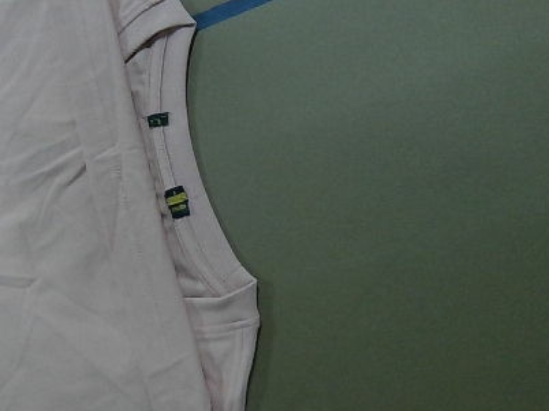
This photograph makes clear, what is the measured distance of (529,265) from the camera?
1.063 feet

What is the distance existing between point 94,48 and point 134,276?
0.140 metres

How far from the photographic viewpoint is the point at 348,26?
1.152 ft

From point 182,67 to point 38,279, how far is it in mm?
153

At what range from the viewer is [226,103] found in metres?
0.360

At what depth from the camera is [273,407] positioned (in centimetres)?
34.0

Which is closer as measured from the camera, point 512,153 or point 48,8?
point 512,153

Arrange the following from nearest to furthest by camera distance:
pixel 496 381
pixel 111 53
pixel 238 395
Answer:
pixel 496 381 < pixel 238 395 < pixel 111 53

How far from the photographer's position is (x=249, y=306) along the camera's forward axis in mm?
345

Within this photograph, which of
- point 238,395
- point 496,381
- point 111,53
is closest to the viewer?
point 496,381

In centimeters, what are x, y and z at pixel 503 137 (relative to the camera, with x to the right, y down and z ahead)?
(11.5, -3.4, 33.2)

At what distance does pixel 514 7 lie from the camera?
336mm

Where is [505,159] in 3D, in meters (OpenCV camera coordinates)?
(0.116, -0.023, 0.330)

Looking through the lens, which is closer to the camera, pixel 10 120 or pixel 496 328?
pixel 496 328

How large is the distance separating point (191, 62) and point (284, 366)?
18.1 cm

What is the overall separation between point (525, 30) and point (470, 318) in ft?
0.488

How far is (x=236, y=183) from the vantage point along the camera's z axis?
0.355m

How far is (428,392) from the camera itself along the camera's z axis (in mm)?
327

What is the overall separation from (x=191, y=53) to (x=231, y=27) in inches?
1.08

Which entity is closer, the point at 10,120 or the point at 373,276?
the point at 373,276

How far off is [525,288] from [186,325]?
177 mm

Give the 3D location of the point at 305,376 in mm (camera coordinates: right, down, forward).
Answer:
(16, 91, 339)

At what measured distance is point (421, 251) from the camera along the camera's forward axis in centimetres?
33.4
